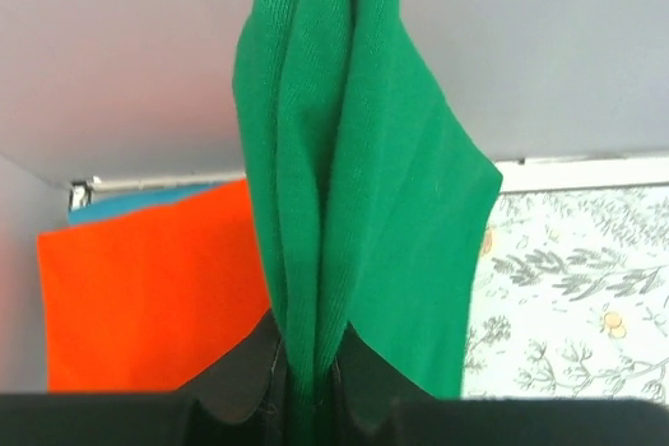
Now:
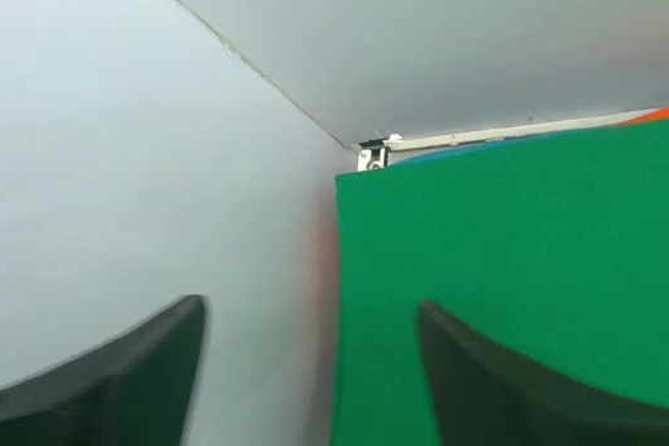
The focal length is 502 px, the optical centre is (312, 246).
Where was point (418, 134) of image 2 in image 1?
[115, 177]
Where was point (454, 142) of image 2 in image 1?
[140, 186]
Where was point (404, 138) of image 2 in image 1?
[103, 180]
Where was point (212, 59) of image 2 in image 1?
out of view
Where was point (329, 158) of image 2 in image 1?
[37, 194]
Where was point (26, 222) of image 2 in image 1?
out of view
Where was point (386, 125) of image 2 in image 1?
[85, 170]
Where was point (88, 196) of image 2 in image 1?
out of view
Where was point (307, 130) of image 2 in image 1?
[12, 171]
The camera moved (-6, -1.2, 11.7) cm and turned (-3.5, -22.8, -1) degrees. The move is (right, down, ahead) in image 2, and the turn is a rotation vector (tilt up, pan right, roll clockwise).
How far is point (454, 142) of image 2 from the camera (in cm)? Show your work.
In image 1: (140, 186)
Lens distortion: small
Corrected for the turn = (140, 186) rotated by (3.5, 22.8, 1) degrees = (347, 157)
Disparity in x = 347 - 454 = -107 px
Pixels from centre = 347 - 312 = 35 px
Depth = (focal length × move right - pixels from centre × move ahead) / disparity = (502 × (-6) - 35 × 11.7) / (-107) = (-3012 - 409.5) / (-107) = -3421.5 / (-107) = 32.0 cm
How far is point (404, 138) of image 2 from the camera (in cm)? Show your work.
In image 1: (103, 180)
Lens distortion: small
Corrected for the turn = (103, 180) rotated by (3.5, 22.8, 1) degrees = (314, 153)
Disparity in x = 314 - 404 = -90 px
Pixels from centre = 314 - 312 = 2 px
Depth = (focal length × move right - pixels from centre × move ahead) / disparity = (502 × (-6) - 2 × 11.7) / (-90) = (-3012 - 23.4) / (-90) = -3035.4 / (-90) = 33.7 cm
